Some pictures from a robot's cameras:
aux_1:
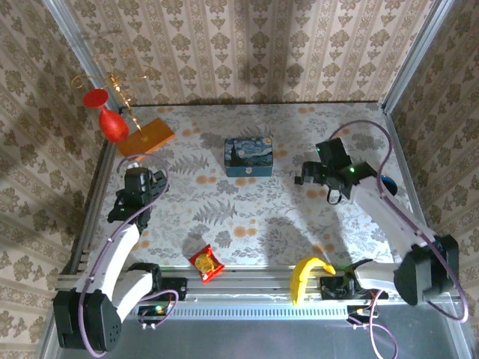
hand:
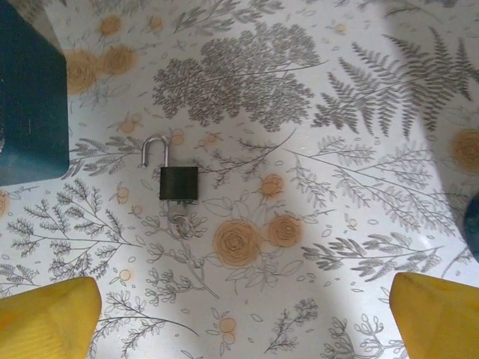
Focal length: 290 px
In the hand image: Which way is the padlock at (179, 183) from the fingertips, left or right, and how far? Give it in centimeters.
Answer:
5.2cm to the left
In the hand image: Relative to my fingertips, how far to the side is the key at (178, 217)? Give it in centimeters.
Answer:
5.4cm to the left
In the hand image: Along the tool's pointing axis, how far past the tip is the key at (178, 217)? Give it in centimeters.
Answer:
14.2cm
